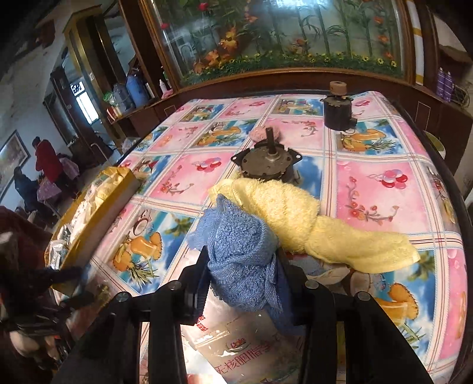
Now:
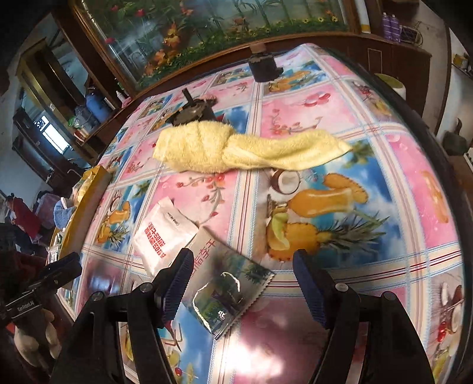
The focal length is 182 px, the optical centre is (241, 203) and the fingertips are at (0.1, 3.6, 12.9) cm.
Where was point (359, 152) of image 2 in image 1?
[424, 265]
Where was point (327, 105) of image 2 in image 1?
[404, 193]
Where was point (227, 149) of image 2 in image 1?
[314, 235]
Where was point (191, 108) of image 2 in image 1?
[268, 154]
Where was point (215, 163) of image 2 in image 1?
[294, 246]
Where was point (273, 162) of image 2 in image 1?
[352, 262]
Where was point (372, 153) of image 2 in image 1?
[433, 268]
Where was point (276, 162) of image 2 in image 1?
[355, 262]
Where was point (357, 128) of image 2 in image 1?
[428, 234]
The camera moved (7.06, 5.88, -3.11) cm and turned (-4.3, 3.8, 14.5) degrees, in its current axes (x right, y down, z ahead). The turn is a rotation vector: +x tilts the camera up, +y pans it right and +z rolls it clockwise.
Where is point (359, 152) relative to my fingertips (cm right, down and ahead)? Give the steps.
Match in image 1: (424, 265)
Lens distortion: too large to triangulate
Depth by eye ~ 15.2 cm
Right of the camera ~ 12.1 cm
Down from the camera ~ -5.2 cm
From the fingertips = (right, down, depth) - fingertips = (12.1, -5.2, 15.2) - (0.1, 3.6, 12.9) = (12.0, -8.8, 2.3) cm
Between the fingers? no
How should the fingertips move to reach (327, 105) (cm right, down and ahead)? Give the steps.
Match in image 1: (404, 193)
Lens distortion: too large to triangulate
Depth by eye ~ 20.8 cm
Right of the camera ~ 12.1 cm
Down from the camera ~ -13.7 cm
From the fingertips = (right, down, depth) - fingertips = (12.1, -13.7, 20.8) - (0.1, 3.6, 12.9) = (12.0, -17.3, 7.9) cm
Between the fingers? no
